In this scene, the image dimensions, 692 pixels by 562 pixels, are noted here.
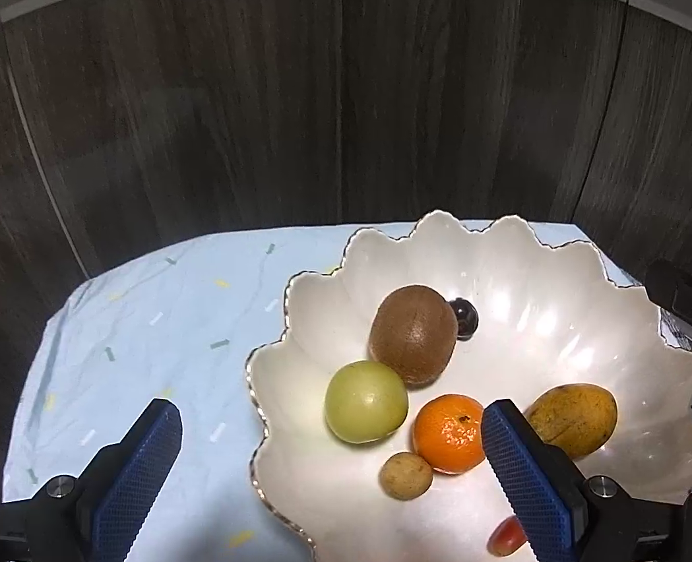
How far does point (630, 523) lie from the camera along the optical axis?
2.13 inches

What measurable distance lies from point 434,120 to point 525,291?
0.309 m

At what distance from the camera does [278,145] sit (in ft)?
1.800

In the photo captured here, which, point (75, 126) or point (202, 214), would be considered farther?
point (202, 214)

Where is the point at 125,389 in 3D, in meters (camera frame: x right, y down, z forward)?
(-0.155, 0.076, 0.250)

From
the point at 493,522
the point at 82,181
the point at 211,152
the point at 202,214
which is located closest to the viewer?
the point at 493,522

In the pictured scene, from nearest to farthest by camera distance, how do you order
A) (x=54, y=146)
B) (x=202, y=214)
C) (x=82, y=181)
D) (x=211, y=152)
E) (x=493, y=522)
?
(x=493, y=522)
(x=54, y=146)
(x=82, y=181)
(x=211, y=152)
(x=202, y=214)

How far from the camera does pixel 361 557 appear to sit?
0.159m

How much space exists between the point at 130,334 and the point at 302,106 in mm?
407

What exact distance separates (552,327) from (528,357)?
0.099 ft

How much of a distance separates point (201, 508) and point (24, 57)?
399 mm

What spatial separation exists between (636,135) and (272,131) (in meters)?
0.457

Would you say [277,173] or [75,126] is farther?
[277,173]

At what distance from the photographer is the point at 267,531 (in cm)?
19.2

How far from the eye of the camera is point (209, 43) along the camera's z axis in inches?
15.21

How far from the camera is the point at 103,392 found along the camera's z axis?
9.67 inches

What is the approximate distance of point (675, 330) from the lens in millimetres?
299

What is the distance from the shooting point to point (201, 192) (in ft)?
1.601

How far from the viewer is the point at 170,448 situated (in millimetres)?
97

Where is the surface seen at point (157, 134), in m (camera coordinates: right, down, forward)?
(-0.210, -0.166, 0.400)

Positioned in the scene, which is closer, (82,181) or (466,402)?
(466,402)

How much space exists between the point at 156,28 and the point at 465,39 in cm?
34.7

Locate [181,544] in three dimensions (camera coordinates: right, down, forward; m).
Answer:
(-0.092, 0.148, 0.179)
